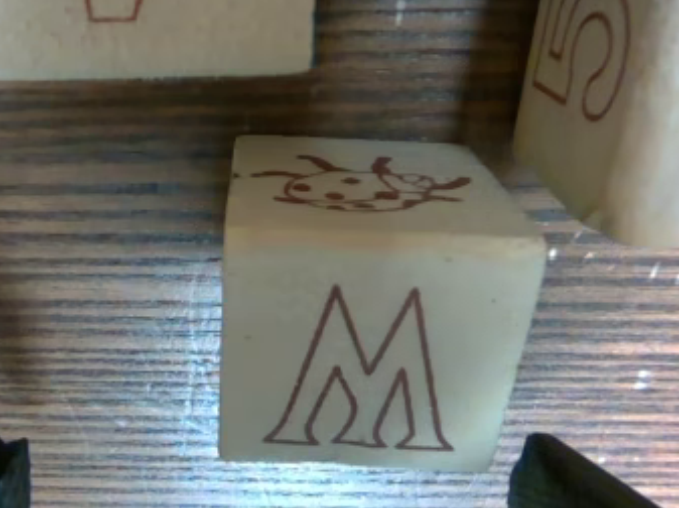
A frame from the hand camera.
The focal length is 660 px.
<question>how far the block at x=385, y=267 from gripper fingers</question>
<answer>Looks like 0.047 metres.</answer>
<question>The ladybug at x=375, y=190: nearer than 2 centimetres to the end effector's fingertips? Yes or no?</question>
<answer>No</answer>
